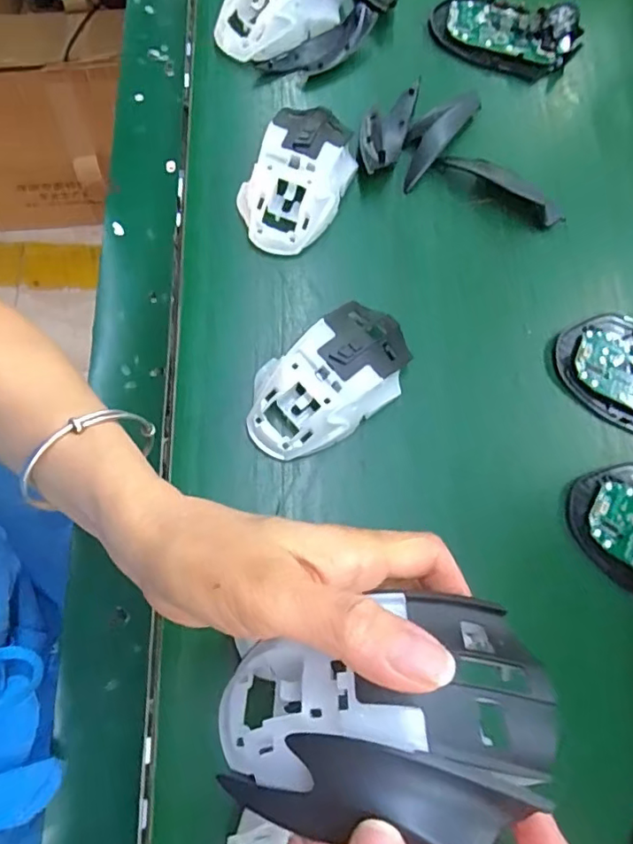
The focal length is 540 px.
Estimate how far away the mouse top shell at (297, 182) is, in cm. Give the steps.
Opposite edges: (330, 111), (261, 251)
True size ≈ 10.8 cm
Size in pixels = sqrt((330 - 261)^2 + (251 - 111)^2) = 156 px
Distance = focal length * true size / size in pixels = 540 * 10.8 / 156 = 37.4 cm
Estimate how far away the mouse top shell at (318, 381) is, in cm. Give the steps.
Opposite edges: (252, 442), (399, 326)
True size ≈ 11.6 cm
Size in pixels = sqrt((399 - 252)^2 + (442 - 326)^2) = 187 px
Distance = focal length * true size / size in pixels = 540 * 11.6 / 187 = 33.5 cm
